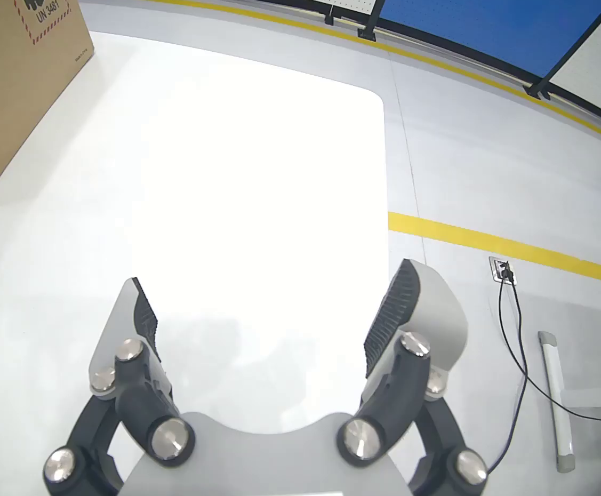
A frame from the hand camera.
Please report the distance between the lens and the point at <533, 114>. In cm, please. Format: JSON
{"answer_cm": 190.5}

How far away does the point at <206, 39> sit from the point where this was shot? In cm, please. Format: JSON
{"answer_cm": 151.5}

What's the camera's distance to the point at <291, 6>? In cm, please. Format: JSON
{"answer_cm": 181.2}

Which is at a greater distance from the camera, the box at <9, 77> or the point at <474, 415>? Format: JSON
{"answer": "point at <474, 415>"}

